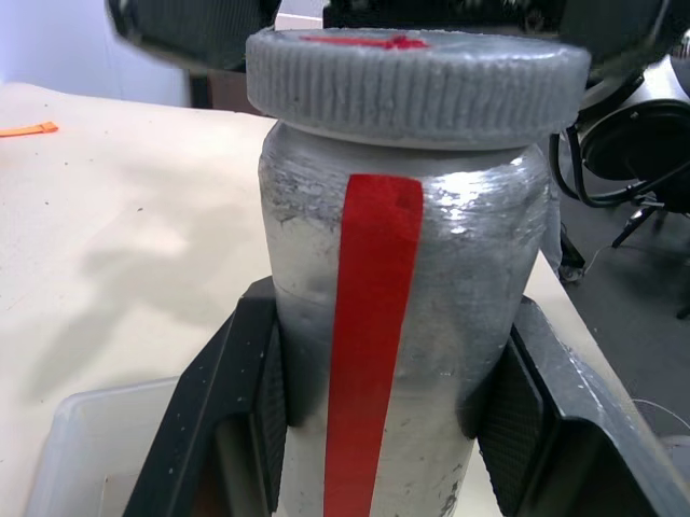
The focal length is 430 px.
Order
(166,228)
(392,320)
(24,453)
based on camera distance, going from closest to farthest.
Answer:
(392,320) < (24,453) < (166,228)

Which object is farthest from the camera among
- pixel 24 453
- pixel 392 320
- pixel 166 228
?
pixel 166 228

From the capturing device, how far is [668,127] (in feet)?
0.822

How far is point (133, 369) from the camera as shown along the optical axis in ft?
0.816

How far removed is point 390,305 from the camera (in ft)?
0.193

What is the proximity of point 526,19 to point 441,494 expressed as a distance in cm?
10.3

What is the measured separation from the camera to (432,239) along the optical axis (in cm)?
5.6

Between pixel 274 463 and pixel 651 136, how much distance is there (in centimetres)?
29.5

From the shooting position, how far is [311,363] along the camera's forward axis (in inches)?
2.70

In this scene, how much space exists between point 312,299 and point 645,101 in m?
0.278

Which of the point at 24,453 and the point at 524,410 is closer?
the point at 524,410

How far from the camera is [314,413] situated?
0.074 meters

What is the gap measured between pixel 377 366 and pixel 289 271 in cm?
1.9

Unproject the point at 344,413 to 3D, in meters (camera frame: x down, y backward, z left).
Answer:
(0.025, -0.069, 0.000)

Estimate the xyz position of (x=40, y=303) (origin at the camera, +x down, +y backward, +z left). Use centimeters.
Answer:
(2.9, -28.6, 20.7)

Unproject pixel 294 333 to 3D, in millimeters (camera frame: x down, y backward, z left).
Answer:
(12, -68, 8)

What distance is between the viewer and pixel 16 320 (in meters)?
0.271

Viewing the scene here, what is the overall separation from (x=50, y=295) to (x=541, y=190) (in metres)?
0.330

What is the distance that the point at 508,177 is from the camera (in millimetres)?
58

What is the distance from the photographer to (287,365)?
7.4 cm
